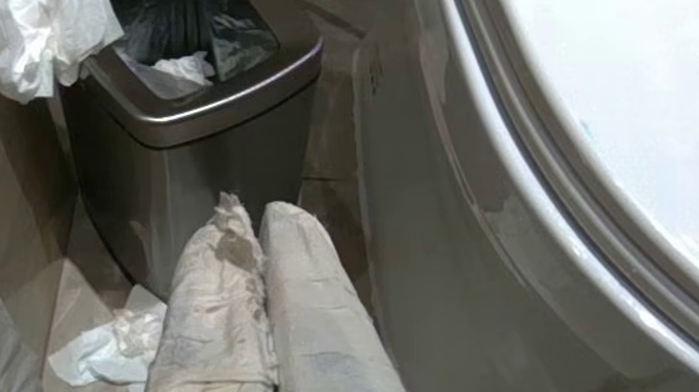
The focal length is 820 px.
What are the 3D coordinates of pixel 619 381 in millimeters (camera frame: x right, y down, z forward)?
(132, 94, 435)

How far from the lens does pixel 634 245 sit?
1.286 ft

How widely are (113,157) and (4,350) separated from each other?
0.33 meters

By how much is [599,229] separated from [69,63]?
0.40 meters

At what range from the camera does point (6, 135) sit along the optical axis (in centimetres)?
63.0

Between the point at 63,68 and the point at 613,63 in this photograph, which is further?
the point at 63,68

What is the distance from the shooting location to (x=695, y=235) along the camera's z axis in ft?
1.26

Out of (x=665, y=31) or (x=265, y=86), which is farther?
(x=265, y=86)

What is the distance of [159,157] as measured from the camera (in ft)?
2.01

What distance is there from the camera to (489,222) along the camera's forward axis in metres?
0.47

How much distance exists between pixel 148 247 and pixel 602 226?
1.450 feet

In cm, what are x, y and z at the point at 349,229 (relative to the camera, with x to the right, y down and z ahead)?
(-0.3, 3.7, 92.4)

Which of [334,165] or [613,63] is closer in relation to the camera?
[613,63]

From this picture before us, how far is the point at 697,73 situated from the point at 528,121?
80 millimetres

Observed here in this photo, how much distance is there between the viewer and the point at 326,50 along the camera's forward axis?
41.95 inches

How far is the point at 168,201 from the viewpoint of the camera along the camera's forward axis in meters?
0.67

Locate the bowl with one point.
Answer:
[477,321]

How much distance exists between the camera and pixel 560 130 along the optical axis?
0.42 meters
